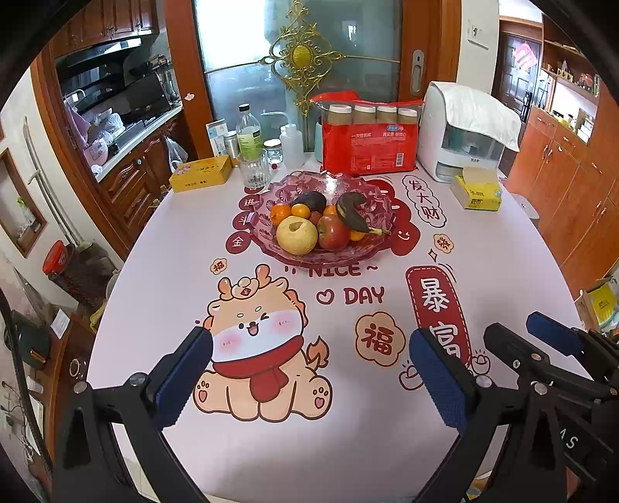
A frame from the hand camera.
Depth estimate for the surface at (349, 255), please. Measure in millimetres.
395 millimetres

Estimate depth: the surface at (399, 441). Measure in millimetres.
240 millimetres

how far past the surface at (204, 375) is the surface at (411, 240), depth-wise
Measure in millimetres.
151 millimetres

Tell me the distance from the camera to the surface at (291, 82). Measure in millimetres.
568 millimetres

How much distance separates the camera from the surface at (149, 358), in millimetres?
324 millimetres

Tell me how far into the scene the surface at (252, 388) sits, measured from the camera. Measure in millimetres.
302 millimetres

